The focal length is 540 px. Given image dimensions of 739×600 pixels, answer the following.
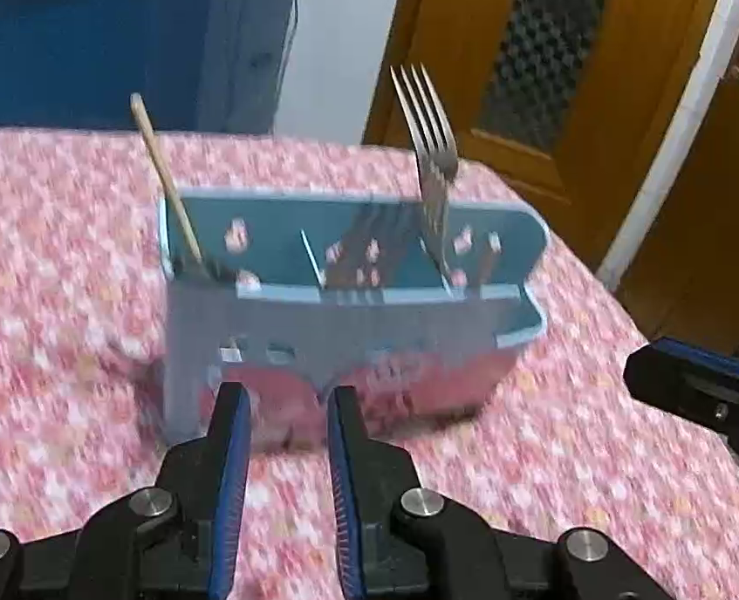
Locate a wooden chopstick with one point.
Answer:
(166, 180)

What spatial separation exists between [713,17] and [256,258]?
1571mm

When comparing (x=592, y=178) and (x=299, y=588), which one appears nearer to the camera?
(x=299, y=588)

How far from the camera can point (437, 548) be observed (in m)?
0.07

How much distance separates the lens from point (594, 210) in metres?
1.57

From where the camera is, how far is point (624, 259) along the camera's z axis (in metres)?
1.57

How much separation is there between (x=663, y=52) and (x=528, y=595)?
160.2cm

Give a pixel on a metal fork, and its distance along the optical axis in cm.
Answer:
(426,139), 23.9 cm

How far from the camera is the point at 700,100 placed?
1.25 meters

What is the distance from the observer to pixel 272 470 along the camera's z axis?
0.800ft

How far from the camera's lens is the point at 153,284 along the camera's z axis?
313 mm

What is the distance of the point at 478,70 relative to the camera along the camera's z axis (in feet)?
4.49

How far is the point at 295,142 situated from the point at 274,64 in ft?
3.27

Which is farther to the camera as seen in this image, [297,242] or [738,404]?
[297,242]

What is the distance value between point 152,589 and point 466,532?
47 millimetres

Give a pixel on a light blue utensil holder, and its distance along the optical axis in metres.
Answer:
[352,330], 0.206 metres

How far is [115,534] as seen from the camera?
0.07 metres

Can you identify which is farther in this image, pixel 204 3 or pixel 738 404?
pixel 204 3

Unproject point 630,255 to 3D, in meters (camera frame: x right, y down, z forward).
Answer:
(0.824, -0.128, 1.542)

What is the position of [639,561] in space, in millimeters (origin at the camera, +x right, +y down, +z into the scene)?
(157, 147, 251)
